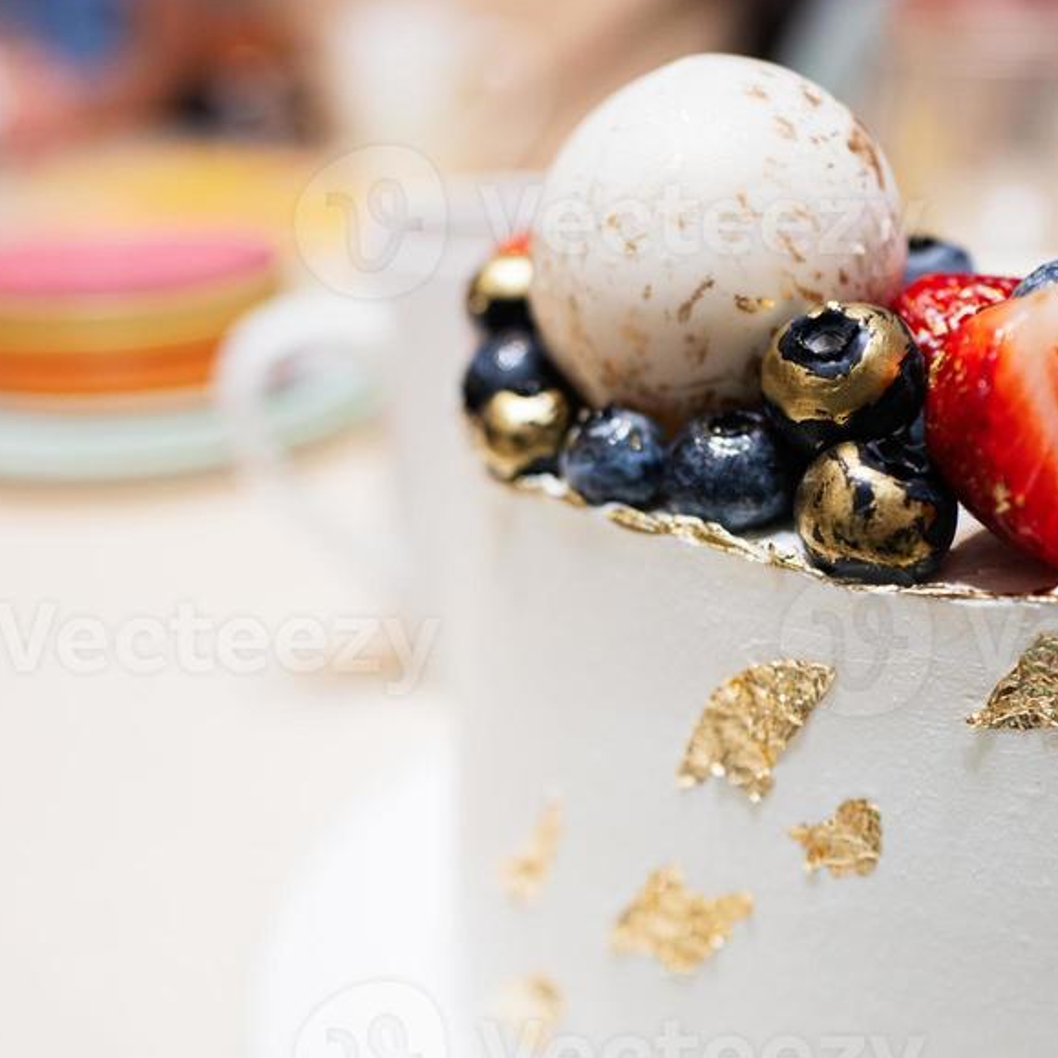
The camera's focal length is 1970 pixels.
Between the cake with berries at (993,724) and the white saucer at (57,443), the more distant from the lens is the white saucer.
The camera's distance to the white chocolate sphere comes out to 27.4 cm.
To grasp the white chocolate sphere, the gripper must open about 5.4 cm.
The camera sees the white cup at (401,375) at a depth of 41.8 cm.
